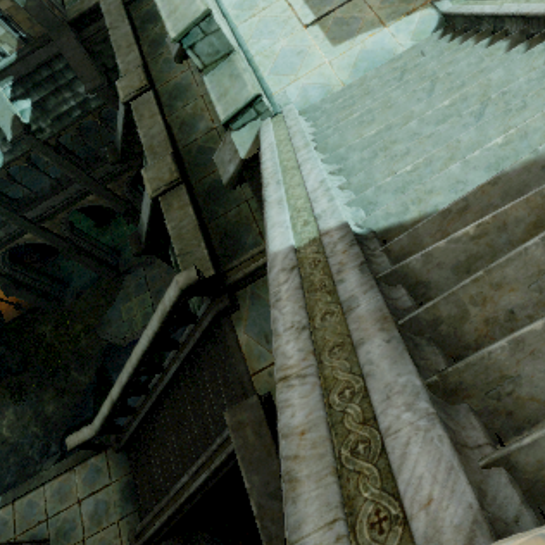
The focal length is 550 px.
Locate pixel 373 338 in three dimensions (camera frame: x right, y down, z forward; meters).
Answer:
(0.40, 0.24, 2.20)

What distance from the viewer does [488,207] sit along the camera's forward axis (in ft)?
9.39

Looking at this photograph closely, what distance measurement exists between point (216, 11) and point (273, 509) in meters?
7.82

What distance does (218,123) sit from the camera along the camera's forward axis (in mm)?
14173

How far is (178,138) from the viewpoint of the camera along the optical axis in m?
14.5

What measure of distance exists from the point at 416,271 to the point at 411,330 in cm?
44

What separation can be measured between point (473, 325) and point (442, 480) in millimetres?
849

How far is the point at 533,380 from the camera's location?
1874 mm

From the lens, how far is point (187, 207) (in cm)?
1267

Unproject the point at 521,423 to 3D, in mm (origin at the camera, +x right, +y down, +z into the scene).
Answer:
(817, 478, 1847)

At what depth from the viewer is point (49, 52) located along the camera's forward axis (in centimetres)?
1837

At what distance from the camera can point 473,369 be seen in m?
1.96

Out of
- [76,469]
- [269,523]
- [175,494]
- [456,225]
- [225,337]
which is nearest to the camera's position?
[456,225]

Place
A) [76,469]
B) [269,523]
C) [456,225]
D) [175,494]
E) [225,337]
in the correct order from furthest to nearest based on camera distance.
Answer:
[76,469]
[175,494]
[225,337]
[269,523]
[456,225]

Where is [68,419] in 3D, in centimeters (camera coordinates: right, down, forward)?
(-886, 620, 2613)

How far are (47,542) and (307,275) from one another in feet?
54.8

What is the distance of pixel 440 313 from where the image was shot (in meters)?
2.31

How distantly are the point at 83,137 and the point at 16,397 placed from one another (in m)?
13.4

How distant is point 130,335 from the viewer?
26.0 m

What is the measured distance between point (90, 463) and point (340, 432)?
16.7 meters

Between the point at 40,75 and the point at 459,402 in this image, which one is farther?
the point at 40,75

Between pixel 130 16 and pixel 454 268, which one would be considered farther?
pixel 130 16

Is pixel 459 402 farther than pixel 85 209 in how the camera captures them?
No
